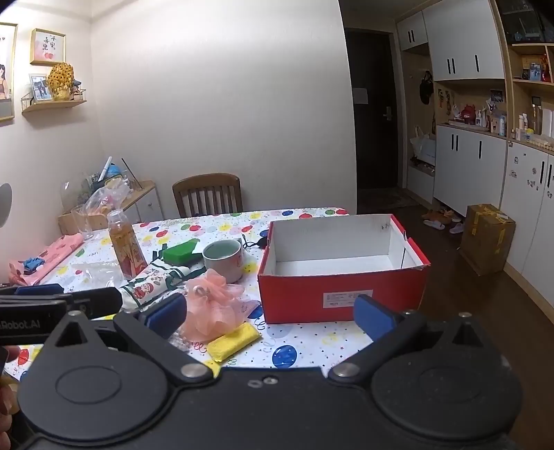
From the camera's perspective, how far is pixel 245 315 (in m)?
0.43

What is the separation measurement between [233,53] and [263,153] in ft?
2.06

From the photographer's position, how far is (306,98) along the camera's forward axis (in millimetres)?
1299

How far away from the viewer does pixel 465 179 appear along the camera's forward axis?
5.709ft

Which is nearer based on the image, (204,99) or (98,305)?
(98,305)

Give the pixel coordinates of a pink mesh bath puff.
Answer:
(213, 304)

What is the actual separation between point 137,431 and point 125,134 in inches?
67.53

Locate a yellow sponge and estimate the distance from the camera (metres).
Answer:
(234,341), 0.376 metres

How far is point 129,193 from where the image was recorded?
1.27 metres

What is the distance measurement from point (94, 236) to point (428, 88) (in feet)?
11.10

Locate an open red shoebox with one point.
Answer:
(339, 270)

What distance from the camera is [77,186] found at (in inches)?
41.39

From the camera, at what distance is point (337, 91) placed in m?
1.28

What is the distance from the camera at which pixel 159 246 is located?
29.34 inches

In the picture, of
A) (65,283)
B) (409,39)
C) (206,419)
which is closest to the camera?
(206,419)

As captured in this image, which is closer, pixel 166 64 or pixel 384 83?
pixel 166 64

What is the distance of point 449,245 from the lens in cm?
178.8

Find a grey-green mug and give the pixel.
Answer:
(223, 258)

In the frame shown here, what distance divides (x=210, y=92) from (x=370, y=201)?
7.005 feet

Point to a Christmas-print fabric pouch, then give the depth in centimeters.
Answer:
(152, 282), 51.3 centimeters

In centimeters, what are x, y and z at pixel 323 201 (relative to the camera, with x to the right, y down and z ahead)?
(31.7, -21.5, 157.3)

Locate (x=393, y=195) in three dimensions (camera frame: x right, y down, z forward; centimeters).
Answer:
(147.1, -49.4, 288.1)

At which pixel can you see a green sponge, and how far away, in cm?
[182,254], 58.6 cm
